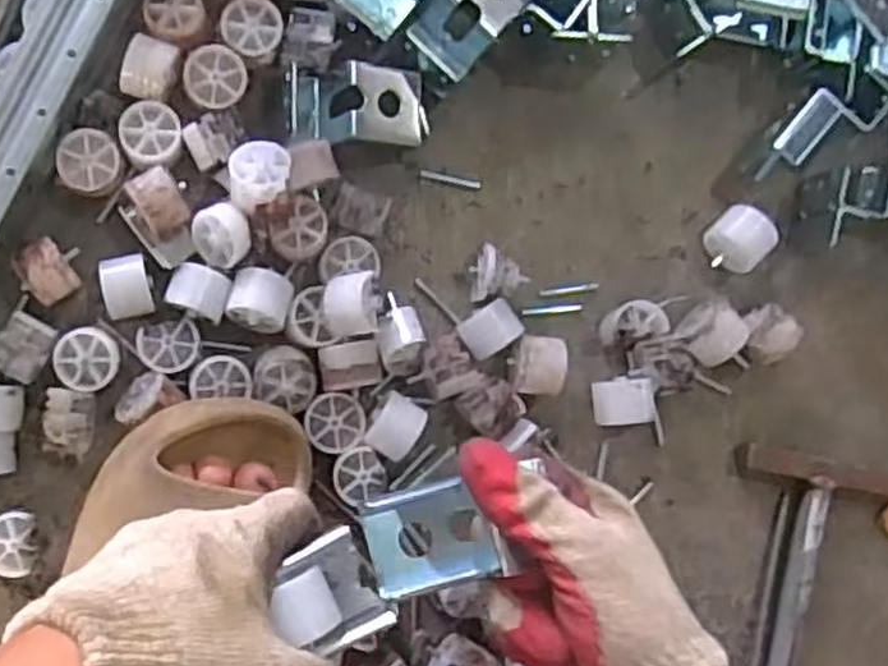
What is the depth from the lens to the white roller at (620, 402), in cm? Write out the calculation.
Edges: (591, 402), (656, 402)
Actual span across the view: about 3.9 cm
Span in the image = 656 - 591 = 65 px
Focal length: about 920 px
Depth = focal length * actual span / span in the image = 920 * 3.9 / 65 = 55.2 cm
